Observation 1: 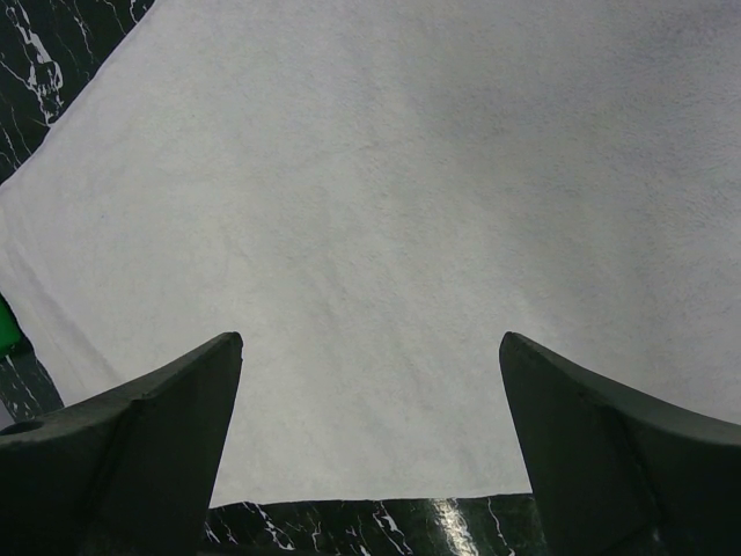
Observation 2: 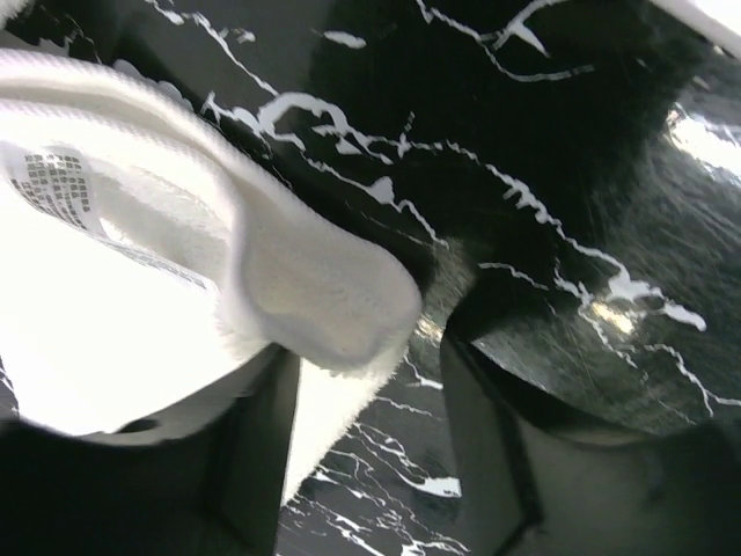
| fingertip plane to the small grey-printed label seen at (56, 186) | 1.3 in. |
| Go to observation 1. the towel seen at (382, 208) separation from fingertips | 5.7 in. |
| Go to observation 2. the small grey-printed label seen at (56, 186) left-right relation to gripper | Left. |
